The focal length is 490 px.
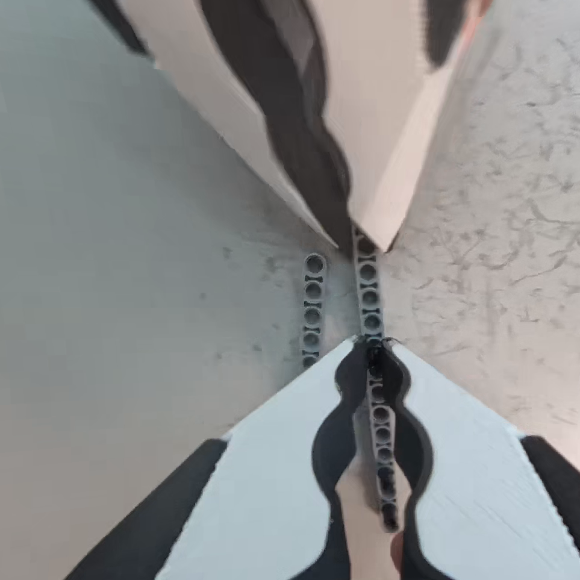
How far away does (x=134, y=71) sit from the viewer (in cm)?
15.8

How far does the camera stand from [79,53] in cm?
15.9

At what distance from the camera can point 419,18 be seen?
83 millimetres

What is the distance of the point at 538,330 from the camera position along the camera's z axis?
15.2 centimetres

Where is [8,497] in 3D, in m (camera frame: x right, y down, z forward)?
(-0.107, 0.083, 0.199)

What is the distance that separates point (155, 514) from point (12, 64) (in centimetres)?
13.5

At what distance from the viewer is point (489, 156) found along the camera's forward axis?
0.14 m

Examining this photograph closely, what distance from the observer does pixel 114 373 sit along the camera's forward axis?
0.590ft

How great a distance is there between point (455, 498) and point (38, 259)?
15.1 cm

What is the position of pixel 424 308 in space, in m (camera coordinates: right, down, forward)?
(0.045, 0.007, 0.157)

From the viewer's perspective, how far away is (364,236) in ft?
0.49

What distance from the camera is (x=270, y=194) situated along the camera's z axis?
15.8 centimetres

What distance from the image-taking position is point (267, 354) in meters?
0.17

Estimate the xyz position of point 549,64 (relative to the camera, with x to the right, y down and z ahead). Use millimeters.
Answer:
(73, -61, 138)
